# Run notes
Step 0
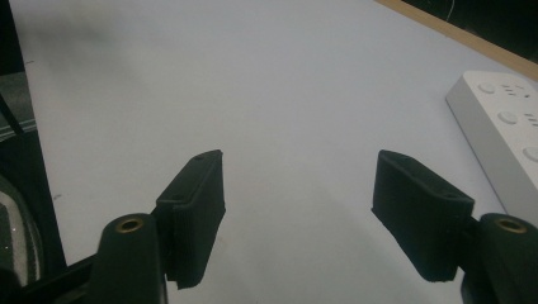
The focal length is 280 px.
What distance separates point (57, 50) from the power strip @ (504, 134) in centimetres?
45.5 cm
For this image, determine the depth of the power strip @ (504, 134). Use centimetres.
Somewhere near 22.3 cm.
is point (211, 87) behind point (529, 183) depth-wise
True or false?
true
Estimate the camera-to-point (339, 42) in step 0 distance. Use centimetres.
It's roughly 37.0 cm from the lens.
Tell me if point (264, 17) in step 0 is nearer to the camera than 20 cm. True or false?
false
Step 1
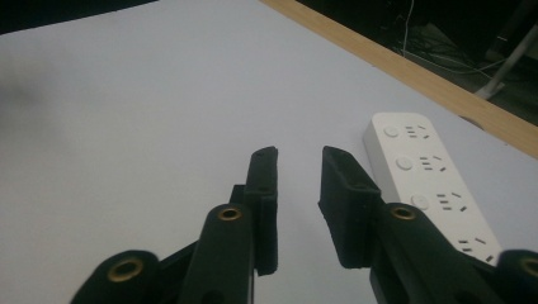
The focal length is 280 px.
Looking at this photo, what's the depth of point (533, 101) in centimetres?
The depth is 153.9 cm.
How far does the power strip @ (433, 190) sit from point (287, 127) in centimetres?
Roughly 16.4 cm in a straight line.
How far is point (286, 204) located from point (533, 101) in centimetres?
~197.4 cm
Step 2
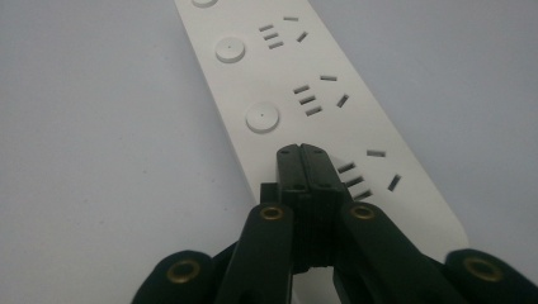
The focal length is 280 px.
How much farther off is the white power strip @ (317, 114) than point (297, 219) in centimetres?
Approximately 4.6 cm.
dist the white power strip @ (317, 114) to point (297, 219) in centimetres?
Around 5.9 cm.
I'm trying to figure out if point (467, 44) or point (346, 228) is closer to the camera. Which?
Point (346, 228) is closer.
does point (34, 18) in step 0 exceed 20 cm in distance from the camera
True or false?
true
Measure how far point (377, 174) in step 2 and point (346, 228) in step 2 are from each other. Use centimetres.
Around 4.9 cm, point to point.
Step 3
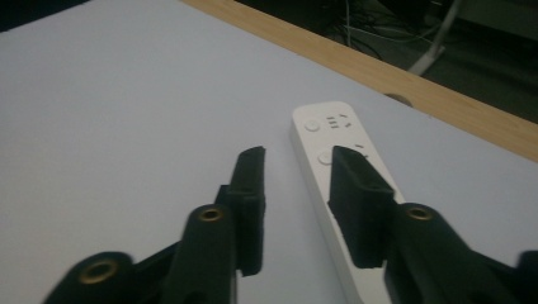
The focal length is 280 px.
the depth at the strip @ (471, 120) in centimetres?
Estimated at 34.3 cm.
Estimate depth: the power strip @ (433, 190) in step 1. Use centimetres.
That's 24.1 cm.
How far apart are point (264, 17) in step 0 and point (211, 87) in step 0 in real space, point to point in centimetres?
Somewhere around 18.5 cm.
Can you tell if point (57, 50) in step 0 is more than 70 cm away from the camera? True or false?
false
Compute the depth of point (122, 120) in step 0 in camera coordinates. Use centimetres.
The camera is 25.0 cm from point (122, 120) in step 0.
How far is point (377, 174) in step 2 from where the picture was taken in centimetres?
Its depth is about 10.8 cm.
